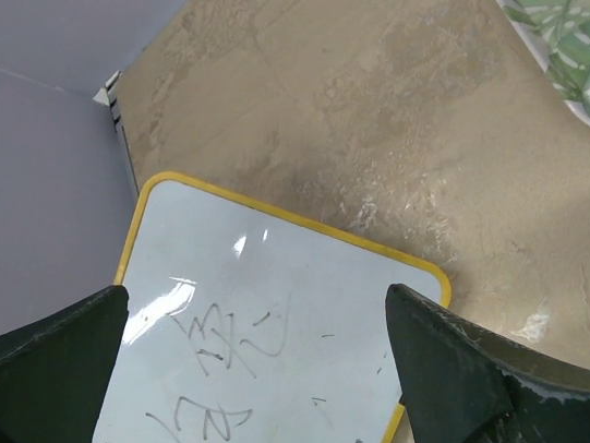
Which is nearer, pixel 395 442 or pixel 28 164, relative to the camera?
pixel 395 442

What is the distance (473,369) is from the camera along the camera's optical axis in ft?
0.275

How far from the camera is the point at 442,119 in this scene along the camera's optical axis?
30.9 centimetres

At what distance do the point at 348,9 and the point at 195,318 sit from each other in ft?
0.927

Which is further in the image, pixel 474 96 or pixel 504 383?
pixel 474 96

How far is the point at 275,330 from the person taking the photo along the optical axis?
0.281 metres

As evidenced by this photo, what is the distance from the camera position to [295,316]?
0.915ft

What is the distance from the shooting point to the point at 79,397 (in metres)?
0.108

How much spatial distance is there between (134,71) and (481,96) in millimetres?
435

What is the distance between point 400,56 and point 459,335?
0.285 m

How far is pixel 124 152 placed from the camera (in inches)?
22.54

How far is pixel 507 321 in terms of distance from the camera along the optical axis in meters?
0.273

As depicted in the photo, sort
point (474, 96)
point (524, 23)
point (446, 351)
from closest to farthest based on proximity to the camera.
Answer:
point (446, 351)
point (524, 23)
point (474, 96)

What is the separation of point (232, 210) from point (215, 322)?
0.251 ft

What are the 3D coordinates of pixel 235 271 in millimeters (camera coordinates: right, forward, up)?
(-40, 278, -33)

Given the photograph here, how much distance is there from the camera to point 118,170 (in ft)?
1.886

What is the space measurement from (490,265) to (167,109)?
1.269 ft

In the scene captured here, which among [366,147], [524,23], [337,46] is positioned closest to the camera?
[524,23]

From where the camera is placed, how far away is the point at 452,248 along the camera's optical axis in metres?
0.297

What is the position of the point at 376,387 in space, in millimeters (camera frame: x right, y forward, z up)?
(54, 280, -109)

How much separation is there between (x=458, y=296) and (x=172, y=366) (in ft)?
0.660

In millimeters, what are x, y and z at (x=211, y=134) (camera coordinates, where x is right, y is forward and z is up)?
(-90, 448, 92)

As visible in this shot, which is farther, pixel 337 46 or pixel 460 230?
pixel 337 46
